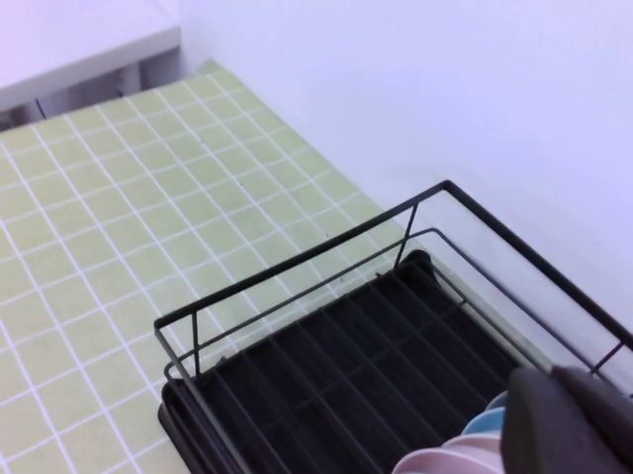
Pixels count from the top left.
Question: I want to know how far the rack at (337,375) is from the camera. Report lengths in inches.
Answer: 21.1 in

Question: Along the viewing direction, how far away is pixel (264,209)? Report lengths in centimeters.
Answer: 64.8 cm

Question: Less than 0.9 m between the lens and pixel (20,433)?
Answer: Yep

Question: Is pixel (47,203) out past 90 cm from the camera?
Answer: Nope

